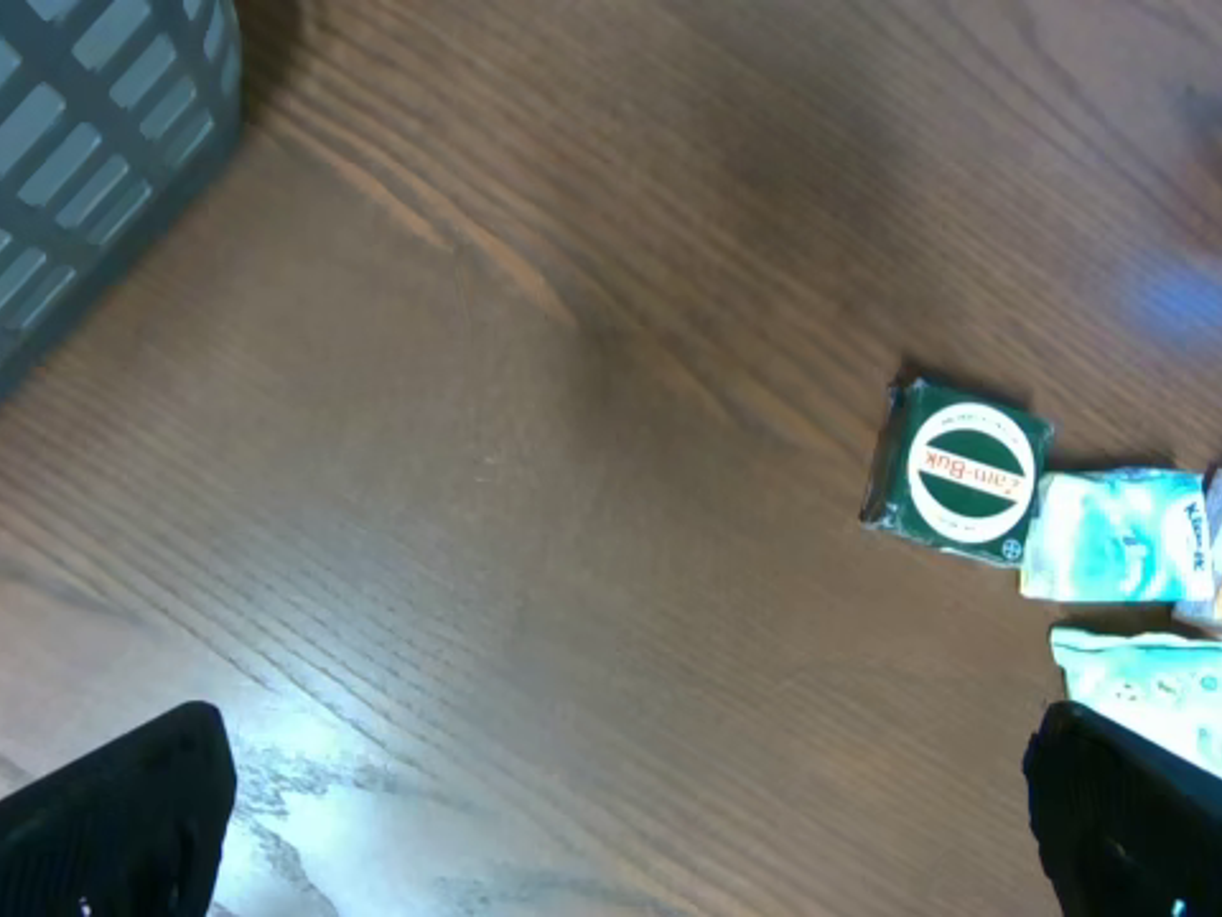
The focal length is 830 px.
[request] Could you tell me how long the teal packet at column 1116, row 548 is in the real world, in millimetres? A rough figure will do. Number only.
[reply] 75
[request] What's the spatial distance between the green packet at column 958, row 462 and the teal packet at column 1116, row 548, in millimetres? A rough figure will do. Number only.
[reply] 74
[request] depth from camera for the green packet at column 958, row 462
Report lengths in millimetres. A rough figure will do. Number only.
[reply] 330
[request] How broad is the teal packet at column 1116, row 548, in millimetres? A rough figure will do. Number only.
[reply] 53
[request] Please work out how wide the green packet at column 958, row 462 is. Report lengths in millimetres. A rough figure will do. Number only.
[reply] 65
